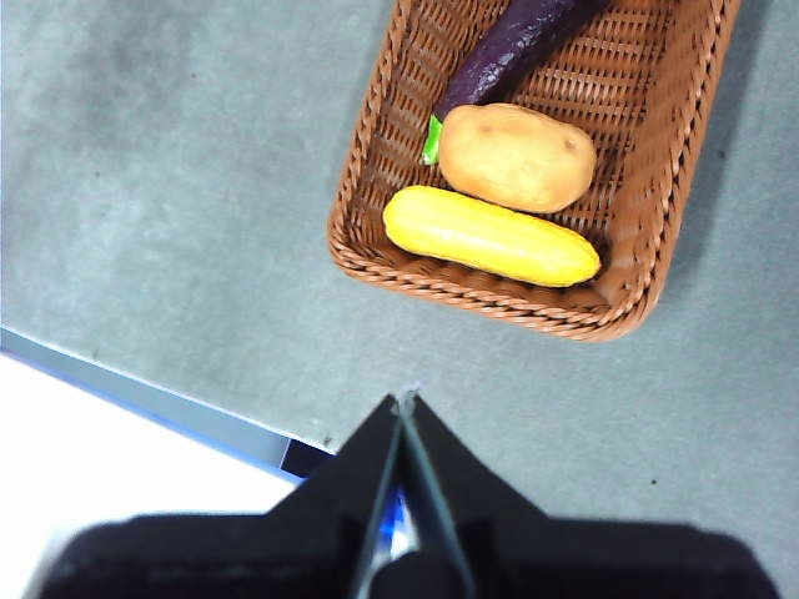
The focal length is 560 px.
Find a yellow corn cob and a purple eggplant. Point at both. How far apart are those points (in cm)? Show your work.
Yellow corn cob: at (490, 237), depth ~ 32.4 cm
Purple eggplant: at (518, 51), depth ~ 34.4 cm
Difference in the image plane ~ 11.7 cm
Depth difference = 34.4 - 32.4 = 2.0 cm
Distance = sqrt(difference in the image plane**2 + depth difference**2) = sqrt(11.7**2 + 2.0**2) = 11.9 cm
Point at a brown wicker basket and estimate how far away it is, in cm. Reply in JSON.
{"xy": [648, 200], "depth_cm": 30.3}
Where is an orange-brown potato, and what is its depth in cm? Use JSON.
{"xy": [516, 157], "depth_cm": 30.9}
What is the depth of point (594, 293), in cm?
32.2
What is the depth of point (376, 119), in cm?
35.0
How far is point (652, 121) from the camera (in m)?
0.334
